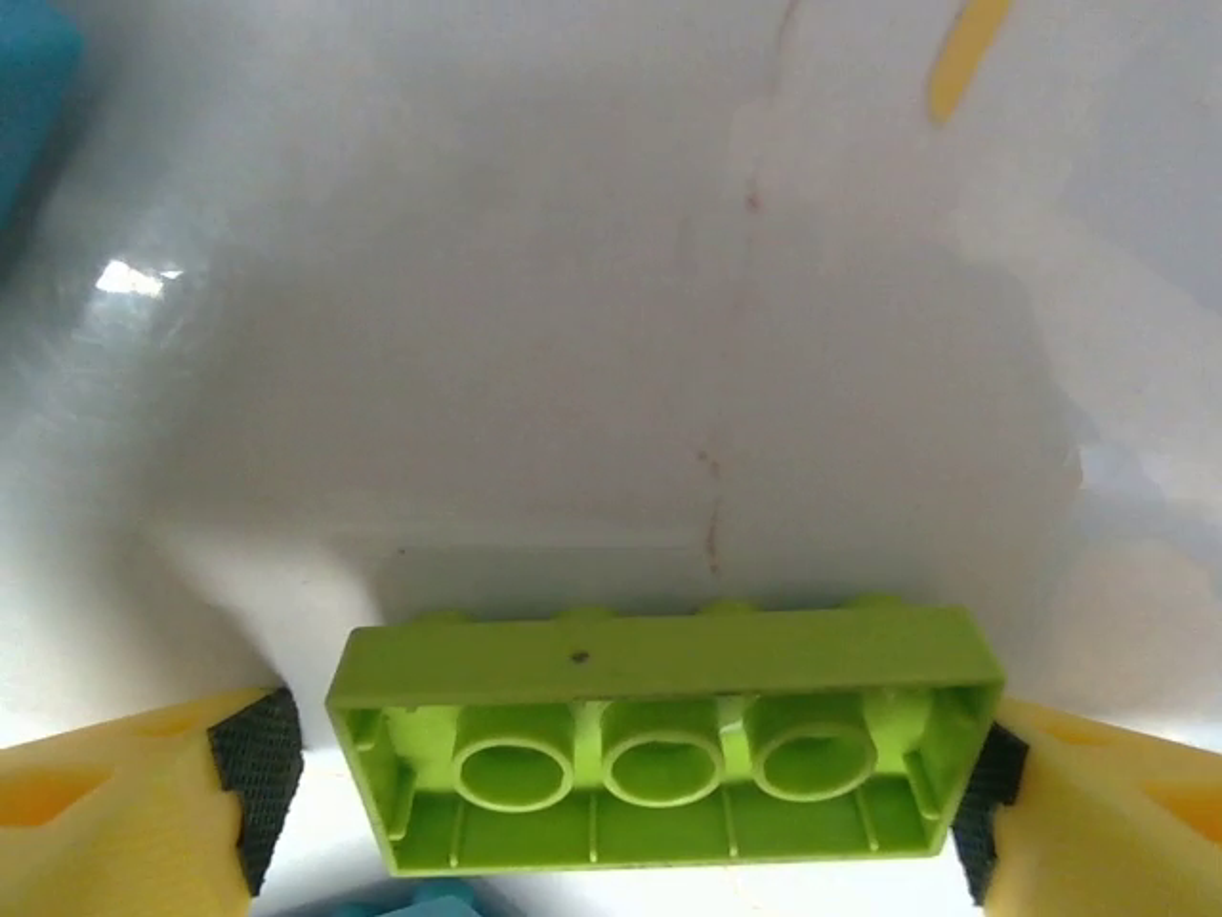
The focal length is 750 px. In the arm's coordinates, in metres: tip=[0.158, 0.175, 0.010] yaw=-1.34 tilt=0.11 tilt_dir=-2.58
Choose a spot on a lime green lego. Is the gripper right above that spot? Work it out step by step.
Lime green lego: pixel (659, 746)
Where the gripper would land: (618, 726)
Gap right in the image ≈ 0.005 m
Gap up in the image ≈ 0.006 m, ignoring height (the point only appears below the landing spot because of the viewpoint)
Image right, in the arm's axes = (cos(yaw), sin(yaw)) = (cos(-1.34), sin(-1.34)) = (0.229, -0.973)
Image up, in the arm's axes = (-sin(yaw), cos(yaw)) = (0.973, 0.229)
Move = gap right · image right + gap up · image up = 0.005 · (0.229, -0.973) + 0.006 · (0.973, 0.229) = (0.007, -0.003) m
Goal = tip + move = (0.158, 0.175) + (0.007, -0.003) = (0.165, 0.172) m
Length of the move = √(0.007² + (-0.003)²) = 0.008 m
Lined up (within 0.02 m)? 0.008 < 0.02, so yes
